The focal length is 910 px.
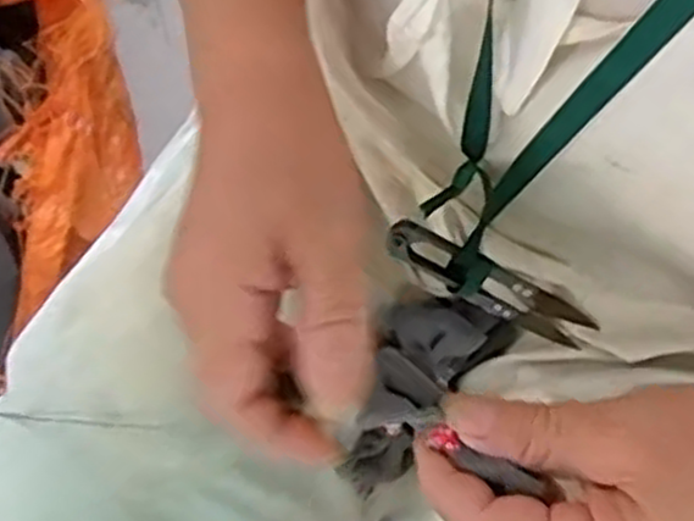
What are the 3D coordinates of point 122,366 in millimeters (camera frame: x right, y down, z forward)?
(-98, 47, 398)

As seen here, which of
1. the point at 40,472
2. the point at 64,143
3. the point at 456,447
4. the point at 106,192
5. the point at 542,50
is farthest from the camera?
the point at 106,192

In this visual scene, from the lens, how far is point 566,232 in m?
0.341

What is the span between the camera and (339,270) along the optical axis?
289 millimetres

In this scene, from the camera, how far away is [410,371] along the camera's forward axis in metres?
0.315

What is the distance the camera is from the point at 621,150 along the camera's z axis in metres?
0.278

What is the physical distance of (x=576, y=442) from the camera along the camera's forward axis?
0.279 meters

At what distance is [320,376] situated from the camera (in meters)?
0.285

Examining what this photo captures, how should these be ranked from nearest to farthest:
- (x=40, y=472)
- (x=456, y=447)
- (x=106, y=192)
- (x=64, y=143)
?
1. (x=456, y=447)
2. (x=40, y=472)
3. (x=64, y=143)
4. (x=106, y=192)

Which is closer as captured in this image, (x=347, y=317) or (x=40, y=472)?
(x=347, y=317)

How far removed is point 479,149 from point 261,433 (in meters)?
0.122

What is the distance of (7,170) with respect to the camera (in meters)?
0.595

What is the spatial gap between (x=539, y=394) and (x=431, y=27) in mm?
220

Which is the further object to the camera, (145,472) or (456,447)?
(145,472)

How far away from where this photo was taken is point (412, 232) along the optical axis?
38.7 cm

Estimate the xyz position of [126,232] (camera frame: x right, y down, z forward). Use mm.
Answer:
(-109, -14, 450)

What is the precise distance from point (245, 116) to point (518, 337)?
205 mm

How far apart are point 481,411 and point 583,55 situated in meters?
0.117

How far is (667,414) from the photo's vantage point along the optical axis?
27.3cm

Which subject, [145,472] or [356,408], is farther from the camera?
[145,472]

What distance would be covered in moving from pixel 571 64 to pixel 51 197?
40.7 centimetres

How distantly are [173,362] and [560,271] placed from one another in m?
0.172

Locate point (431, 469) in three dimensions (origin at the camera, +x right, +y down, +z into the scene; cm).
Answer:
(2.8, 6.9, 30.0)
